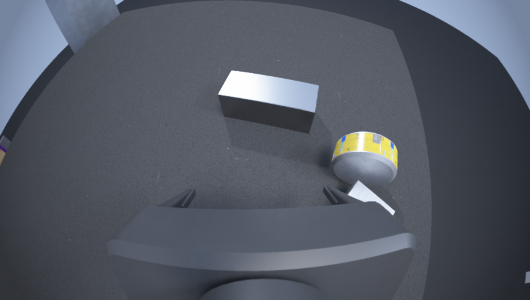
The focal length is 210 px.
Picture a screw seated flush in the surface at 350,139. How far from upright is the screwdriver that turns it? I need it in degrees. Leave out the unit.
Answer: 48
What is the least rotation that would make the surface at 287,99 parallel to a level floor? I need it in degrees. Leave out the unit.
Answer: 0
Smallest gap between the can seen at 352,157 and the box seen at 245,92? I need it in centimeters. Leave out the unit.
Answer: 4.8
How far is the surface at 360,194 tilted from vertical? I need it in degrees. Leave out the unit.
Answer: 90
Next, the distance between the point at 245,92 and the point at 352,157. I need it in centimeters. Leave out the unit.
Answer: 16.8
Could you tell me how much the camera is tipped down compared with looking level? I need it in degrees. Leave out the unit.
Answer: 61
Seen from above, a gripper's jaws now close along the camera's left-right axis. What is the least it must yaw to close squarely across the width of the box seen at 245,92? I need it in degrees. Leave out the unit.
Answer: 74
